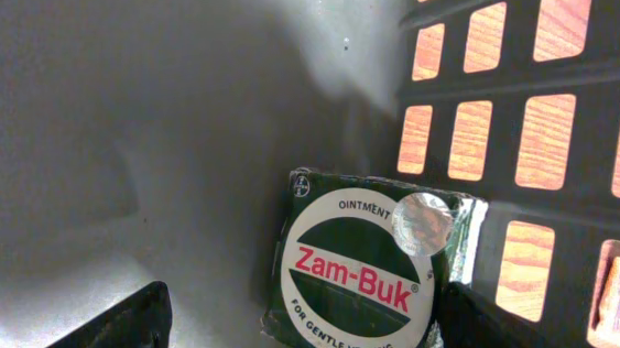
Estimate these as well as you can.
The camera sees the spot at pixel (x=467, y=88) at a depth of 0.13 meters.
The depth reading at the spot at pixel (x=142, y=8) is 0.12 meters.
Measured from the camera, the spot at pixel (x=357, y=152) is 0.16 meters away.
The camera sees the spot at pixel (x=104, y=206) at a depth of 0.11 meters.
